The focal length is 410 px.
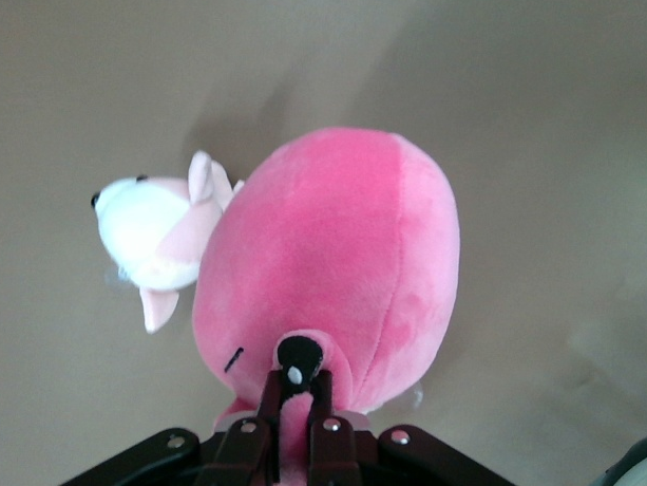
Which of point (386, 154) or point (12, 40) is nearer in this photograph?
point (386, 154)

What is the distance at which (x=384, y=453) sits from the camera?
0.106m

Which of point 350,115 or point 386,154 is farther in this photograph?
point 350,115

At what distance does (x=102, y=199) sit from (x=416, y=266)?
0.950ft

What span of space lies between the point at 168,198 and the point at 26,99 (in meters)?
0.260

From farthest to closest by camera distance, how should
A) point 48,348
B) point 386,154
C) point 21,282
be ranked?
point 48,348 > point 21,282 > point 386,154

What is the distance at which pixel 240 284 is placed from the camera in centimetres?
21.1

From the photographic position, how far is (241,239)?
22.6 cm

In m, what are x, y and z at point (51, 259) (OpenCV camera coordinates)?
(-0.351, 0.021, 0.524)

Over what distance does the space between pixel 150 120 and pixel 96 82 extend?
6.8 centimetres

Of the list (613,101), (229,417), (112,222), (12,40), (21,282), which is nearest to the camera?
(229,417)

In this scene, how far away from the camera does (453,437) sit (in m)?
0.638

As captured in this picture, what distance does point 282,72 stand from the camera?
1.488 ft

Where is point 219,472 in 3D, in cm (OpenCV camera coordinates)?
(-2.3, 5.1, 9.0)

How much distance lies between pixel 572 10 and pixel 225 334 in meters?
0.492

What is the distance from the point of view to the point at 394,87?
461 mm

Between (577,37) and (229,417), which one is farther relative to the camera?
(577,37)

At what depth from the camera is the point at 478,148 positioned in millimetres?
485

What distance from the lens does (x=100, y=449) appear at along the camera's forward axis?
635mm

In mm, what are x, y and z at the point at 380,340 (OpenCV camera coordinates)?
(26, 45, 186)

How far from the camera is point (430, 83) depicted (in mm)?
460

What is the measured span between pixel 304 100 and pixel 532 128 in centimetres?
27.0

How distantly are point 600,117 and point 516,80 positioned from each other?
4.46 inches
